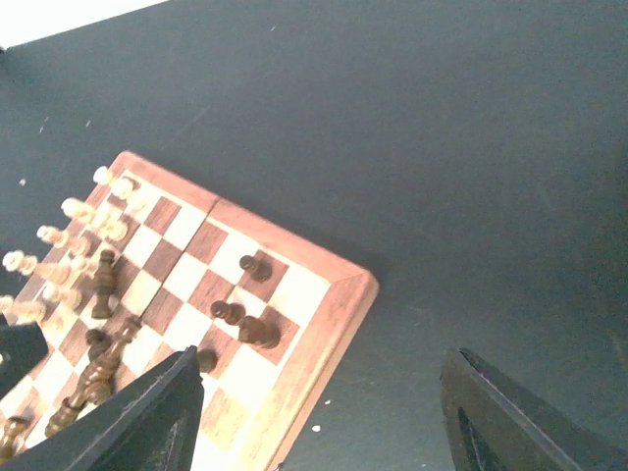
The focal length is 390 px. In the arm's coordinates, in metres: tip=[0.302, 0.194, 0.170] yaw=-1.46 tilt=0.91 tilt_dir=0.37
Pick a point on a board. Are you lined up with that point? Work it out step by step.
Board: pixel (183, 244)
Going straight down, the gripper lands at: (402, 393)
Error right in the image ≈ -0.158 m
Error up in the image ≈ 0.110 m
Image right, in the arm's axes = (cos(yaw), sin(yaw)) = (cos(-1.46), sin(-1.46)) = (0.111, -0.994)
Image up, in the arm's axes = (-sin(yaw), cos(yaw)) = (0.994, 0.111)
Move = error right · image right + error up · image up = -0.158 · (0.111, -0.994) + 0.110 · (0.994, 0.111) = (0.092, 0.169) m
Target = tip + move = (0.302, 0.194) + (0.092, 0.169) = (0.394, 0.363) m
Distance to move = √(0.092² + 0.169²) = 0.192 m
Lined up (within 0.02 m)? 0.192 ≥ 0.02, so no
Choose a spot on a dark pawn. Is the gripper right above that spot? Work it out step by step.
Dark pawn: pixel (260, 270)
Going straight down, the gripper lands at: (402, 393)
Error right in the image ≈ -0.083 m
Error up in the image ≈ 0.077 m
Image right, in the arm's axes = (cos(yaw), sin(yaw)) = (cos(-1.46), sin(-1.46)) = (0.111, -0.994)
Image up, in the arm's axes = (-sin(yaw), cos(yaw)) = (0.994, 0.111)
Move = error right · image right + error up · image up = -0.083 · (0.111, -0.994) + 0.077 · (0.994, 0.111) = (0.067, 0.091) m
Target = tip + move = (0.302, 0.194) + (0.067, 0.091) = (0.369, 0.285) m
Distance to move = √(0.067² + 0.091²) = 0.113 m
Lined up (within 0.02 m)? 0.113 ≥ 0.02, so no
